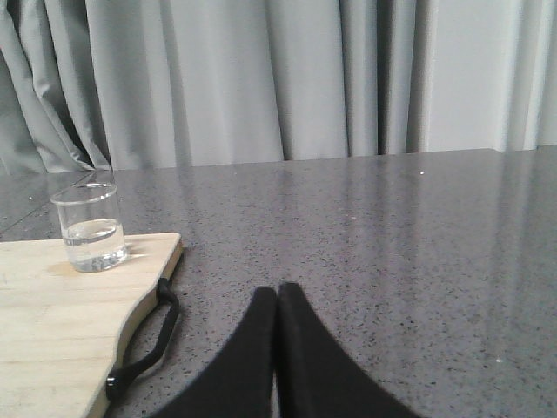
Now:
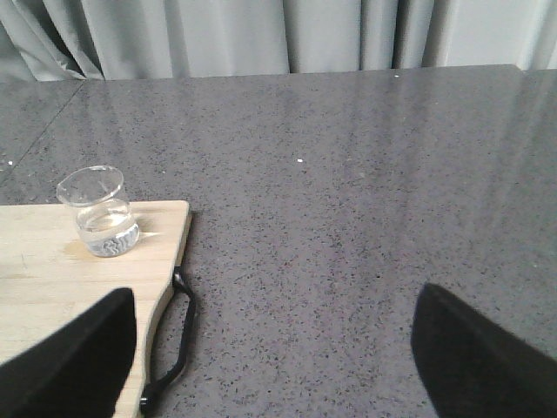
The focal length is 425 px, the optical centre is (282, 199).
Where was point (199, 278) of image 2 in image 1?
[186, 294]
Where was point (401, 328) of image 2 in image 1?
[402, 324]
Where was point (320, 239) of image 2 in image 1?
[313, 262]
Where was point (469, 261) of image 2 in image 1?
[469, 272]
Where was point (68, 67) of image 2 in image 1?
[79, 158]
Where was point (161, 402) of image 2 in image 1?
[132, 392]
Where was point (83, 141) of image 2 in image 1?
hidden
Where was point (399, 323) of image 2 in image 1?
[400, 320]
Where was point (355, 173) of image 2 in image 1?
[347, 217]
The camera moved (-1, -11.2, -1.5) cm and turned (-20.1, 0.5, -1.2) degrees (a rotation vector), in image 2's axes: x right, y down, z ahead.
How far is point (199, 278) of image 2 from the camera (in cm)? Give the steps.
Match in image 1: (186, 294)
Lens distortion: small
With the camera's turn undone = (186, 294) rotated by (20.1, -0.5, 1.2) degrees = (183, 141)
Shift in y = 141 − 278 = -137 px
Pixels from centre = 141 − 199 = -58 px
Depth = (focal length × move down − pixels from centre × move ahead) ÷ shift = (425 × (-11.2) − (-58) × (-1.5)) ÷ (-137) = (-4760 − 87) ÷ (-137) = -4847 ÷ (-137) = 35.4 cm
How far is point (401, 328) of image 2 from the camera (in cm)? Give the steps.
Match in image 1: (402, 324)
Lens distortion: small
With the camera's turn undone = (402, 324) rotated by (20.1, -0.5, 1.2) degrees = (392, 174)
Shift in y = 174 − 328 = -154 px
Pixels from centre = 174 − 199 = -25 px
Depth = (focal length × move down − pixels from centre × move ahead) ÷ shift = (425 × (-11.2) − (-25) × (-1.5)) ÷ (-154) = (-4760 − 37.5) ÷ (-154) = -4797.5 ÷ (-154) = 31.2 cm
